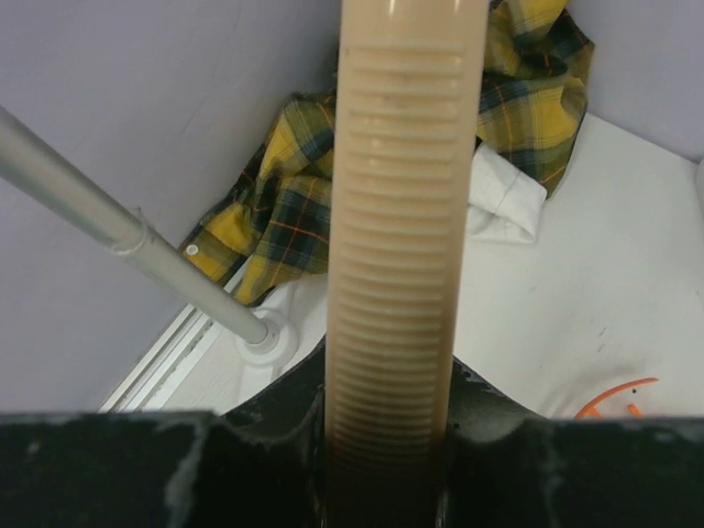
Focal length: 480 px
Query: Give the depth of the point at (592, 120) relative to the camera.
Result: Its depth is about 54.8 cm.
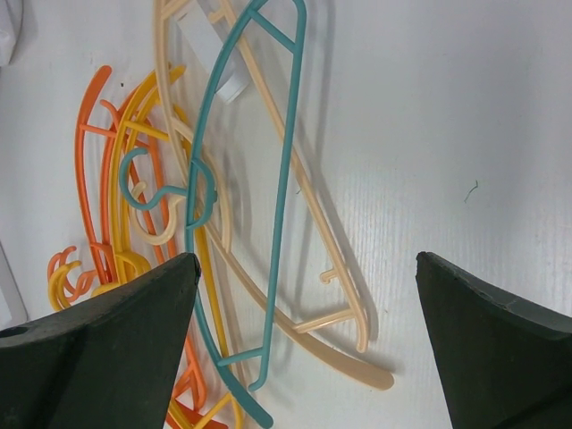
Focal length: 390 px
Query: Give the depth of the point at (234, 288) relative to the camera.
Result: Its depth is about 37.8 cm.
